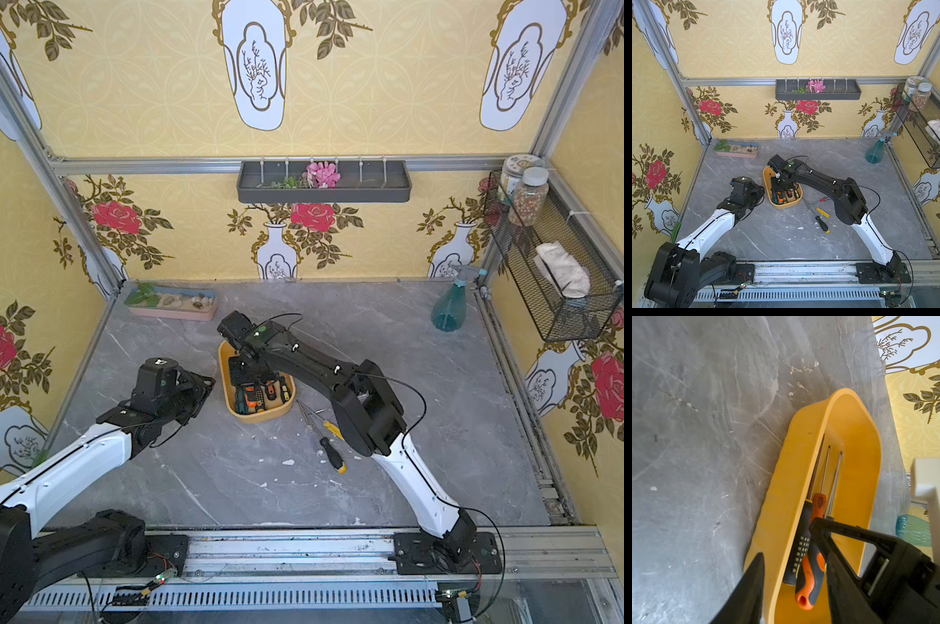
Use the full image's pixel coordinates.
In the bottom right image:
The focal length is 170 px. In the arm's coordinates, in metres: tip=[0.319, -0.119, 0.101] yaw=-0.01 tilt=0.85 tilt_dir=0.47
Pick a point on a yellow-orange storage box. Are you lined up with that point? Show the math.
Yellow-orange storage box: at (780, 502)
Spot straight below the gripper: (720, 514)
Offset right in the picture ≈ 0.044 m
Offset up in the picture ≈ 0.008 m
Picture right, in the arm's axes = (cos(yaw), sin(yaw)) = (cos(-0.01), sin(-0.01)) = (1.000, -0.010)
Picture up, in the arm's axes = (-sin(yaw), cos(yaw)) = (0.010, 1.000)
Move = offset right * picture right + offset up * picture up = 0.044 * (1.000, -0.010) + 0.008 * (0.010, 1.000) = (0.044, 0.008) m
Target = tip + move = (0.319, -0.119) + (0.044, 0.008) = (0.363, -0.111) m
Length of the move = sqrt(0.044^2 + 0.008^2) = 0.045 m
Lined up (within 0.02 m)? 0.045 >= 0.02, so no
